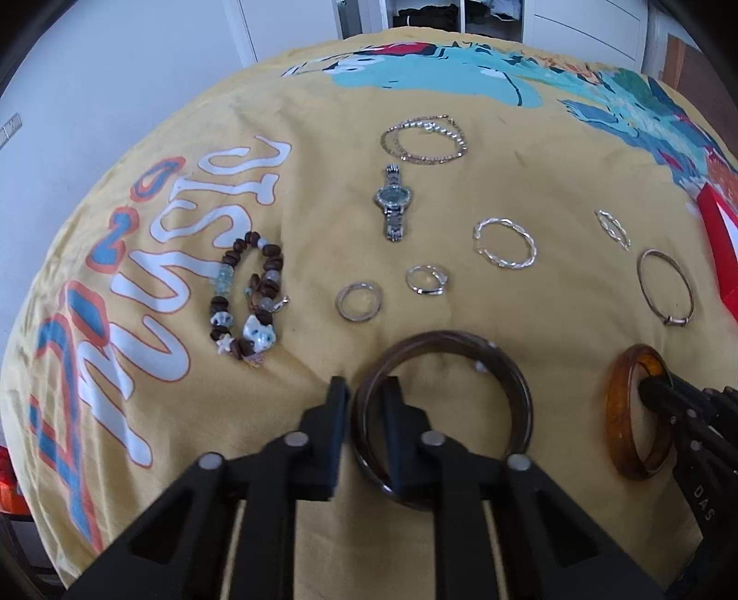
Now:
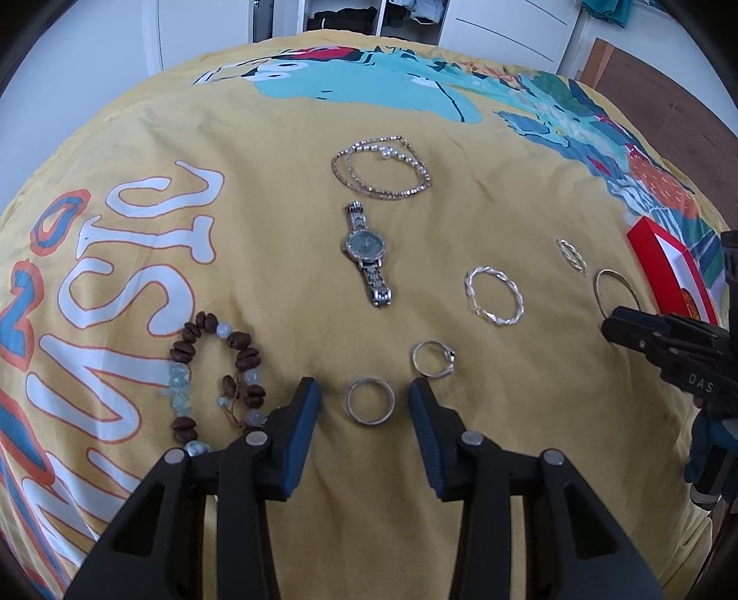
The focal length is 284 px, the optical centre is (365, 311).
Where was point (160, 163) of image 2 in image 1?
[242, 137]
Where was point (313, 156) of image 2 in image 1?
[368, 131]
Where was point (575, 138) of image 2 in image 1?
[648, 132]
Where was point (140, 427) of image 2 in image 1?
[188, 301]
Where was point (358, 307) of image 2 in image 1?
[374, 238]
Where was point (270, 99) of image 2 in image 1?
[342, 88]
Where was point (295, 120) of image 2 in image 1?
[360, 104]
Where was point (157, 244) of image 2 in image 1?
[232, 192]
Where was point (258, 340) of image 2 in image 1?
[285, 252]
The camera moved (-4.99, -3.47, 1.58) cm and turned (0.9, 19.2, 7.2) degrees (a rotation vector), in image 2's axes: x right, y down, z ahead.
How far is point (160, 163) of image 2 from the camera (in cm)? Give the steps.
Same point in image 1: (242, 137)
Lens distortion: too large to triangulate
Estimated depth ≈ 16.4 cm
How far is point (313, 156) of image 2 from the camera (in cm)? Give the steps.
Same point in image 1: (368, 131)
Lens distortion: too large to triangulate
Estimated depth ≈ 19.0 cm
